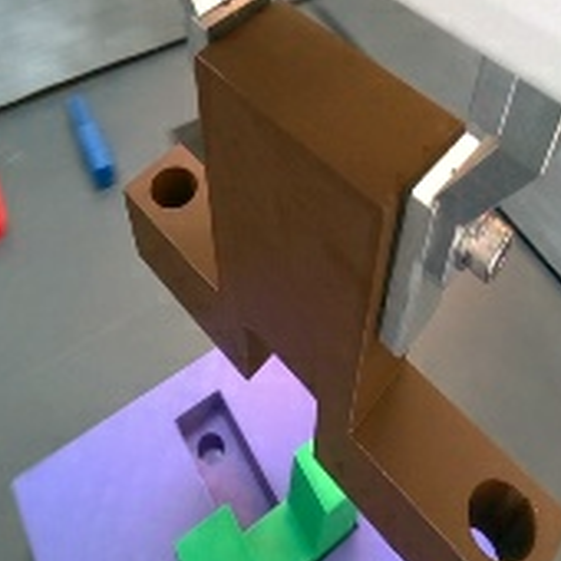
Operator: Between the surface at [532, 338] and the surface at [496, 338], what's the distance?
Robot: About 3.4 cm
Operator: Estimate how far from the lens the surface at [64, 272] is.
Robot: About 45.6 cm
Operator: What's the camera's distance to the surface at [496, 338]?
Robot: About 45.0 cm
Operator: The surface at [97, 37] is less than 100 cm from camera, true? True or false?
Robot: True
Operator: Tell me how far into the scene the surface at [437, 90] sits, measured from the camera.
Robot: About 58.5 cm
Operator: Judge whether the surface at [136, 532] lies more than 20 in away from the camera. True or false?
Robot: False
